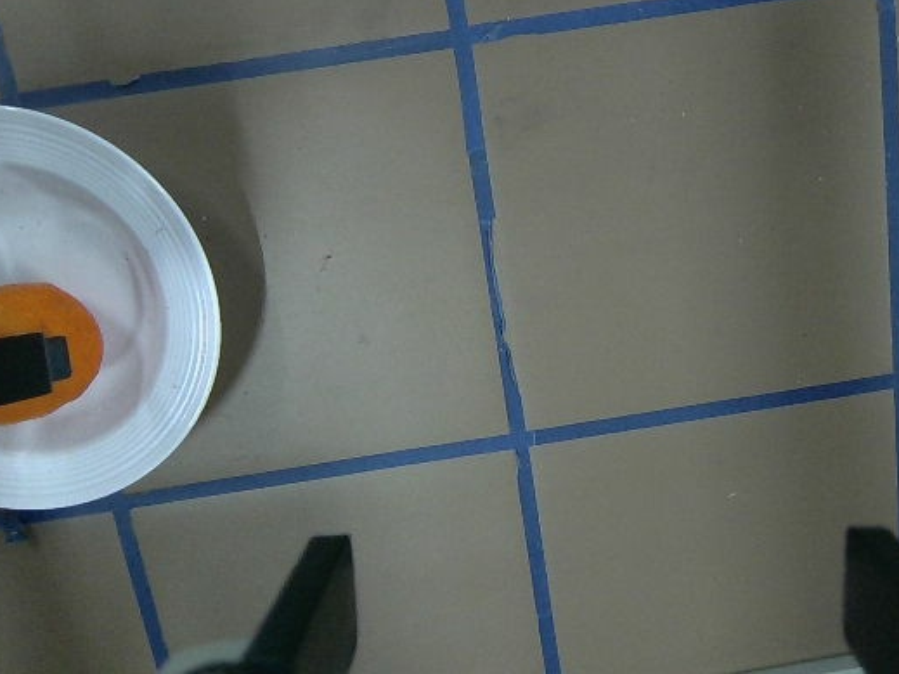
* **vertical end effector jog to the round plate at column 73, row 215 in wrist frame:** 6 centimetres up
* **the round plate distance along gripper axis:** 28 centimetres
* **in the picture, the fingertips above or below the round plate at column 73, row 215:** below
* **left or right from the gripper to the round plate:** left
